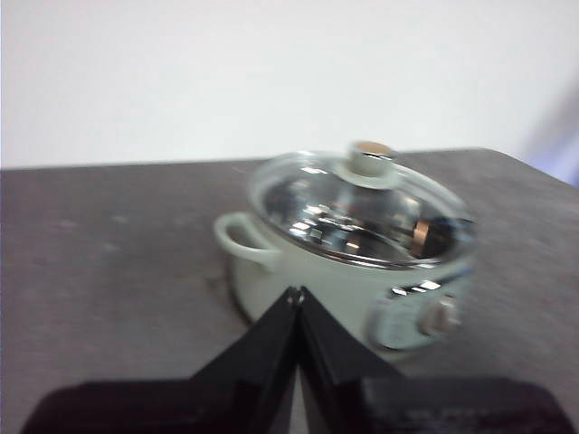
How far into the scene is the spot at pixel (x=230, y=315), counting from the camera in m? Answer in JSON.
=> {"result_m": 0.447}
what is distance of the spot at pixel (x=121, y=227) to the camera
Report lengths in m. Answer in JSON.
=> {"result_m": 0.560}
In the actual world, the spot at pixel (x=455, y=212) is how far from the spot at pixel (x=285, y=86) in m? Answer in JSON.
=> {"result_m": 0.445}
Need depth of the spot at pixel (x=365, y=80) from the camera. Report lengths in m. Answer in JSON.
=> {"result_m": 0.825}
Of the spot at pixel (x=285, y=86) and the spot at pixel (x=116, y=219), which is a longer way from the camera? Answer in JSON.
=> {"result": "spot at pixel (x=285, y=86)"}
